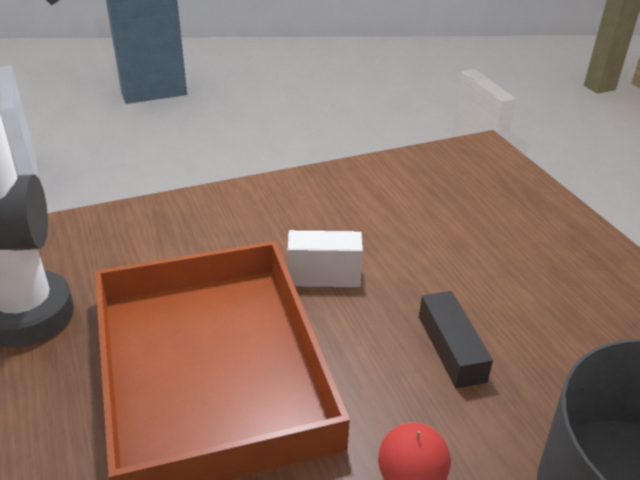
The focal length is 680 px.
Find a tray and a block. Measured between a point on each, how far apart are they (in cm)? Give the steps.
Tray: at (212, 369), depth ≈ 73.7 cm
Block: at (455, 340), depth ≈ 73.4 cm
Gap in the image plane ≈ 26.4 cm
Depth gap = 73.7 - 73.4 = 0.3 cm
Distance = √(gap in the image plane² + depth gap²) = √(26.4² + 0.3²) = 26.4 cm
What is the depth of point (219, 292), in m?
0.836
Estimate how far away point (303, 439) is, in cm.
63.0
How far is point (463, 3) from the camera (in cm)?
393.8
